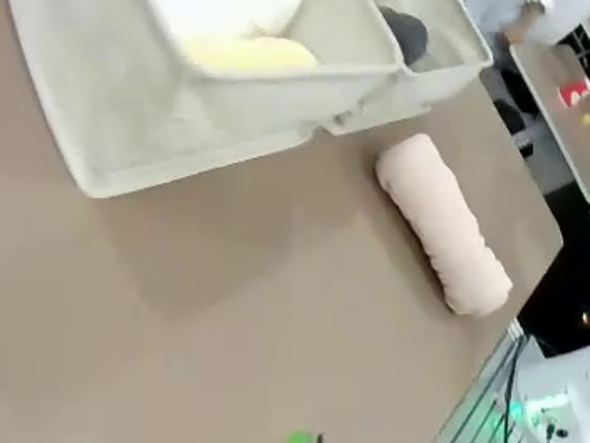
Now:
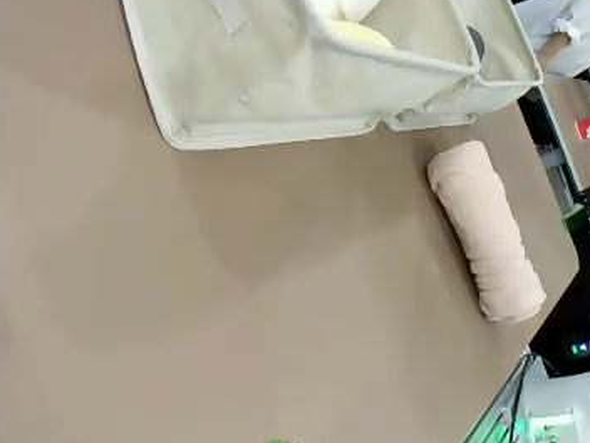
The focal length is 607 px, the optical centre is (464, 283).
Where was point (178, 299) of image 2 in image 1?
[107, 347]
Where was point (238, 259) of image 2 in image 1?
[167, 297]
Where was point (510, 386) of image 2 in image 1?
[501, 373]
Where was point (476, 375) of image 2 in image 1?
[445, 372]
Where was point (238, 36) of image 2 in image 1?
[127, 83]
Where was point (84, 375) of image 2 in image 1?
[21, 433]
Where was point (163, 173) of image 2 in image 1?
[82, 225]
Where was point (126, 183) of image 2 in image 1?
[45, 243]
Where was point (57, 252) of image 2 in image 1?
out of view
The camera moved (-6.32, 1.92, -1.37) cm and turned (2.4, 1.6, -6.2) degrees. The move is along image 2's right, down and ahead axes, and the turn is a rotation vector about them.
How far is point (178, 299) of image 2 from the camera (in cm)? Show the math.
Same point in image 1: (107, 347)
Lens distortion: too large to triangulate
Depth by eye ≈ 33.9 cm
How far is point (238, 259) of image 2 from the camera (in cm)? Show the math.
Same point in image 1: (167, 297)
Lens distortion: too large to triangulate
Depth by eye ≈ 39.4 cm
